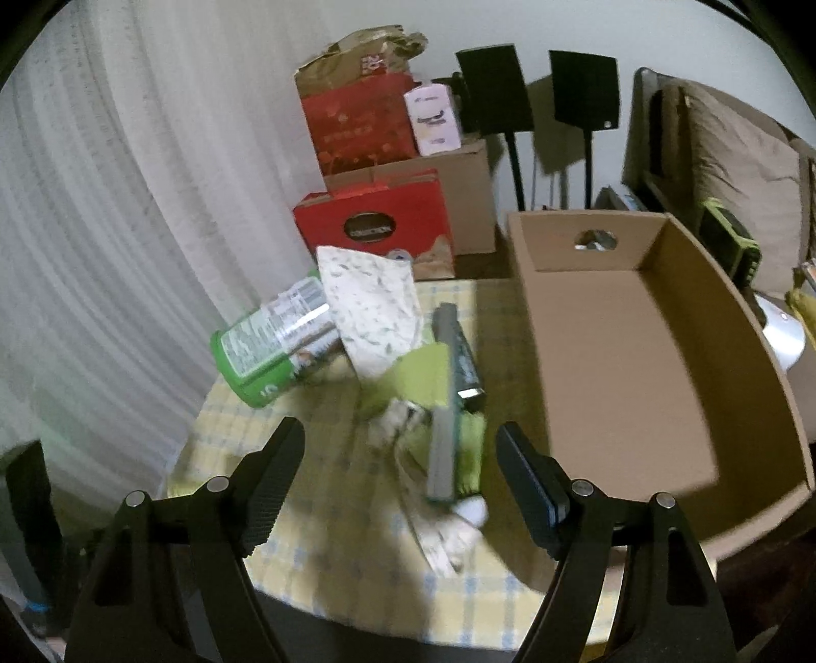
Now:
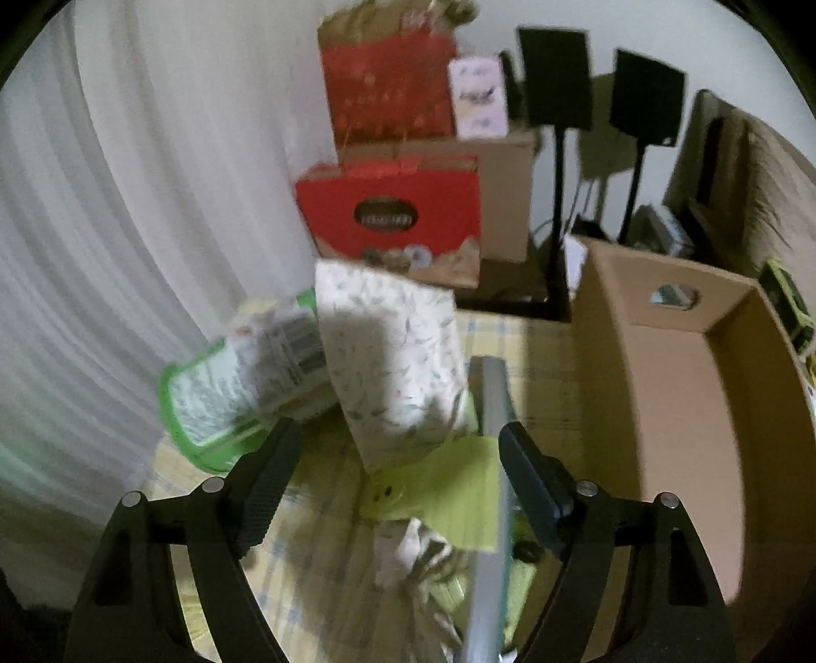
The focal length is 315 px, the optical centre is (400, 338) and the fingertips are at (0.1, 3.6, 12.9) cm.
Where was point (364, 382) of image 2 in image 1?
[353, 316]
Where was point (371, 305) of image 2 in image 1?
[353, 269]
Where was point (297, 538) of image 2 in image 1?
[312, 444]
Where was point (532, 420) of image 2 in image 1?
[481, 344]
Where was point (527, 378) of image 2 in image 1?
[476, 317]
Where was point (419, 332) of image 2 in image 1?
[388, 286]
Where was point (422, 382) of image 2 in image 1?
[391, 314]
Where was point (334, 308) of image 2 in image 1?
[330, 272]
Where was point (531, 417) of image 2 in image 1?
[480, 342]
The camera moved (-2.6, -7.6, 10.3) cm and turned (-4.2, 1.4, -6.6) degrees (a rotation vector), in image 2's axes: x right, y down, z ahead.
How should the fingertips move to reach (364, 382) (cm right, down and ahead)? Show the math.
Match in image 1: (353, 316)
Lens distortion: small
With the camera's turn undone = (353, 316) rotated by (4.2, -1.4, 6.6) degrees = (349, 287)
Disparity in y = 287 - 382 = -95 px
Pixels from centre = 287 - 338 = -51 px
Depth = (focal length × move down - pixels from centre × move ahead) / disparity = (315 × (-7.6) - (-51) × 10.3) / (-95) = (-2394 - (-525.3)) / (-95) = -1868.7 / (-95) = 19.7 cm
Right of the camera = (x - centre x) × depth / focal length = (364 - 400) × 19.7 / 315 = -2.3 cm
Down from the camera = (y - centre y) × depth / focal length = (382 - 338) × 19.7 / 315 = 2.8 cm
Offset = (right, down, depth) - fingertips = (-2.3, 2.8, 19.7) - (0.1, 3.6, 12.9) = (-2.4, -0.8, 6.8) cm
Between the fingers? no
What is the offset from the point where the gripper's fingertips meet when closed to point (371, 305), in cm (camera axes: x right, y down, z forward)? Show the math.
Match in image 1: (353, 269)
Lens distortion: small
With the camera's turn undone = (353, 269) rotated by (4.2, -1.4, 6.6) degrees = (354, 239)
Disparity in y = 239 - 305 = -66 px
Pixels from centre = 239 - 338 = -99 px
Depth = (focal length × move down - pixels from centre × move ahead) / disparity = (315 × (-7.6) - (-99) × 10.3) / (-66) = (-2394 - (-1019.7)) / (-66) = -1374.3 / (-66) = 20.8 cm
Right of the camera = (x - centre x) × depth / focal length = (371 - 400) × 20.8 / 315 = -1.9 cm
Down from the camera = (y - centre y) × depth / focal length = (305 - 338) × 20.8 / 315 = -2.2 cm
Offset = (right, down, depth) - fingertips = (-1.9, -2.2, 20.8) - (0.1, 3.6, 12.9) = (-2.0, -5.8, 7.9) cm
Between the fingers? no
